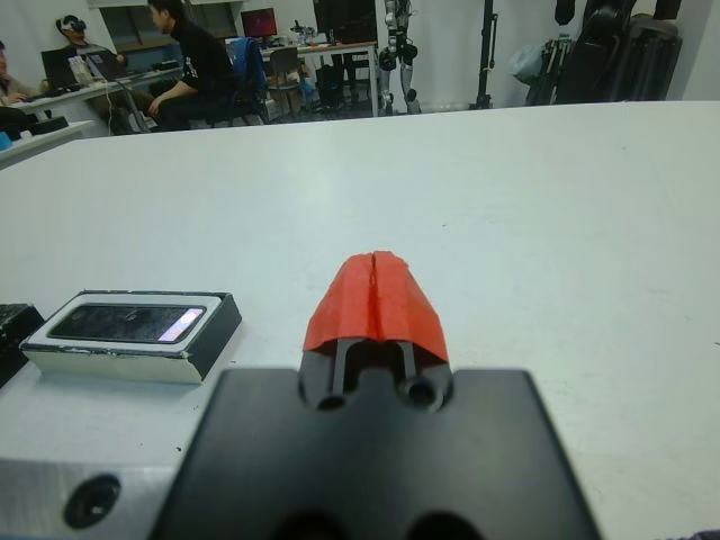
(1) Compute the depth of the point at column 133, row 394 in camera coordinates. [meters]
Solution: 0.167
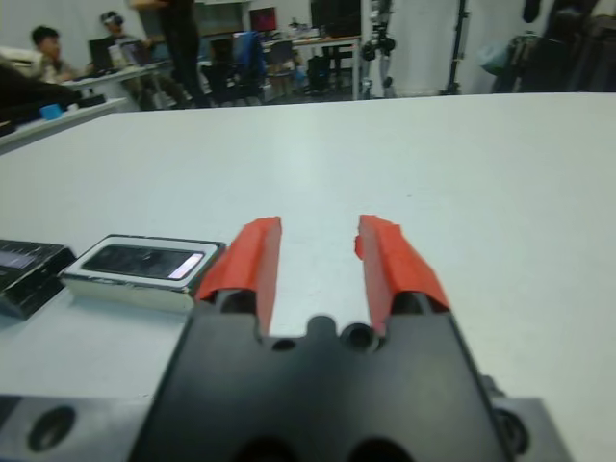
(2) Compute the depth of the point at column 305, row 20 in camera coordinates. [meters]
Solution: 3.096
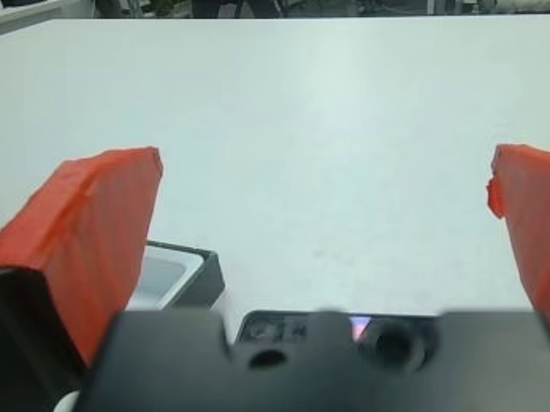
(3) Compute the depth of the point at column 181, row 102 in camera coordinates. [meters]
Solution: 0.467
